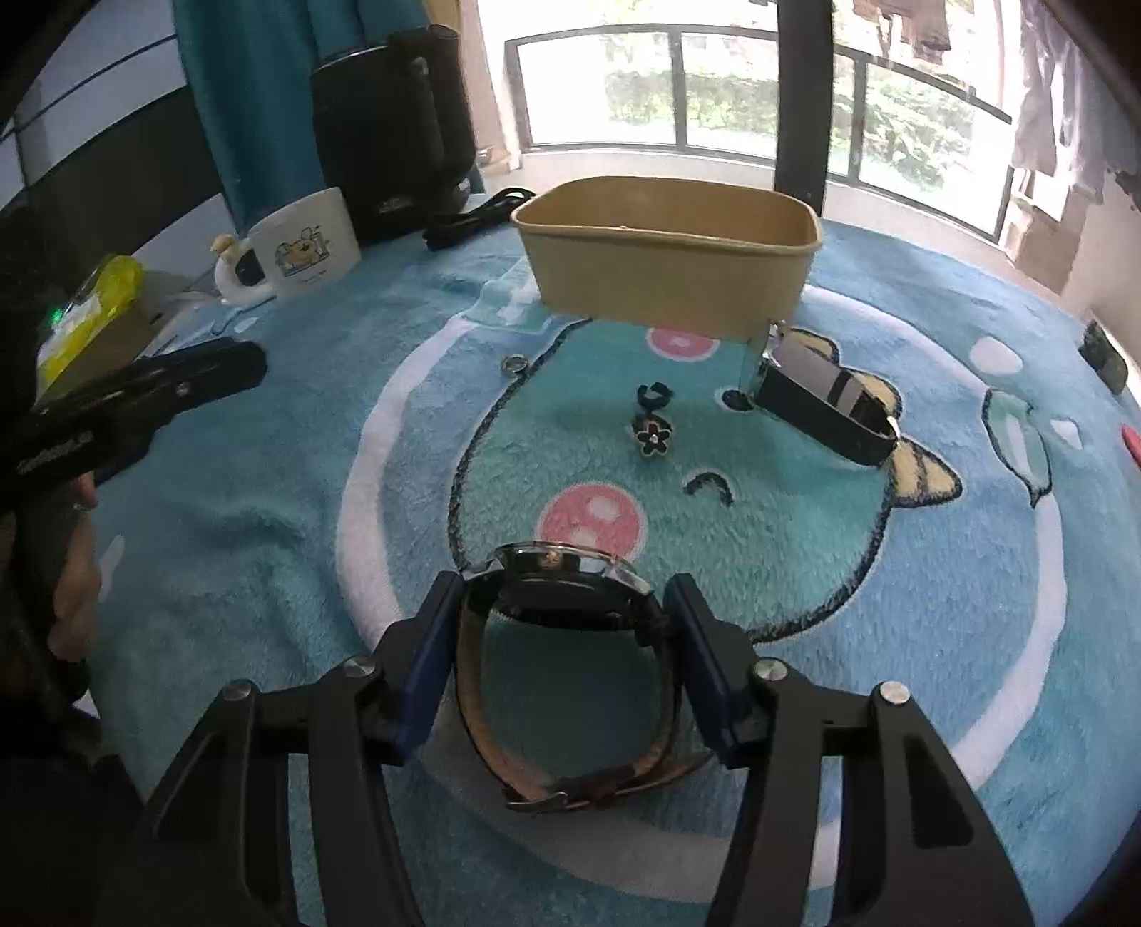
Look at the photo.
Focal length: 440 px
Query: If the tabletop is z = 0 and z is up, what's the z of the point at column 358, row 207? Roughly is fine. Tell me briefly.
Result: It's 0.05 m up.
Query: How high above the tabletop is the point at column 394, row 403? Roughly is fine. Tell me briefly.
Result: It's 0.00 m up.
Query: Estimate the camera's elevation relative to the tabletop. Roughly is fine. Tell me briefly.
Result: The camera is at 0.12 m.
